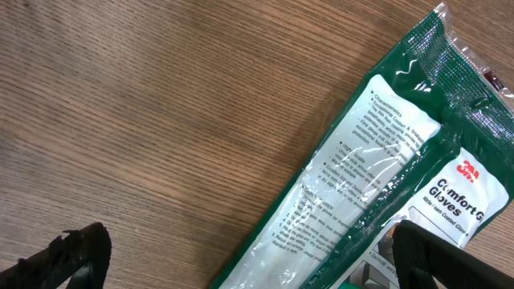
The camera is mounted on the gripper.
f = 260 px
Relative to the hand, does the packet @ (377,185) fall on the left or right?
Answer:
right
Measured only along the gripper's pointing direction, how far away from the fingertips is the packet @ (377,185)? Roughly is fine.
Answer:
6 cm
